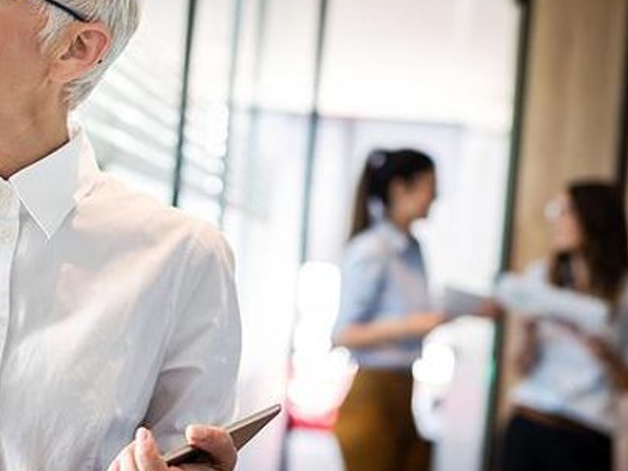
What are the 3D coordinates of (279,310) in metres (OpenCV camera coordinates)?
(-0.15, 0.33, 5.58)

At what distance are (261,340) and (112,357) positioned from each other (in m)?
3.85

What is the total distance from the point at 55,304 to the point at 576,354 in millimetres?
3099

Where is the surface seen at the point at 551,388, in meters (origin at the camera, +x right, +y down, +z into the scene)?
(0.76, 0.49, 4.12)

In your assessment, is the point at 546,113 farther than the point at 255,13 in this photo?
Yes

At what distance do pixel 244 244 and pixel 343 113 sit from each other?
148 cm

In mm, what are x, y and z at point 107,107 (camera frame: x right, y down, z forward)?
(-425, -263, 2588)

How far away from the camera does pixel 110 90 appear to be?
2.60 metres

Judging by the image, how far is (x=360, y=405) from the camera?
425 centimetres

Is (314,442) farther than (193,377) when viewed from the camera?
Yes

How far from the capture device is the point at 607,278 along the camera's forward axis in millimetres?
4169

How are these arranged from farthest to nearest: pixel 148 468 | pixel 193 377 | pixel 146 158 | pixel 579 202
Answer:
pixel 579 202 > pixel 146 158 > pixel 193 377 > pixel 148 468

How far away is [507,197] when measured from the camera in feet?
19.6

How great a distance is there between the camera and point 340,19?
606 cm

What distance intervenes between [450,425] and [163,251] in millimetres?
4768

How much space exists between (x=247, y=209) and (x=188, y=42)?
158cm

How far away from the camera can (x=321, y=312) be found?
5.92m

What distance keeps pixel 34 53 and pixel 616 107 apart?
16.2 ft

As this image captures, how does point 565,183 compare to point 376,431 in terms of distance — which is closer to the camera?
point 376,431

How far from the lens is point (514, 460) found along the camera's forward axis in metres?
4.17

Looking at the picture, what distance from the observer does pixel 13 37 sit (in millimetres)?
1236

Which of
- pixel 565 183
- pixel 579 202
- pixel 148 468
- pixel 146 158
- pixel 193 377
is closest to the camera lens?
pixel 148 468

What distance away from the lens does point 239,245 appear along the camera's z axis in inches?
181
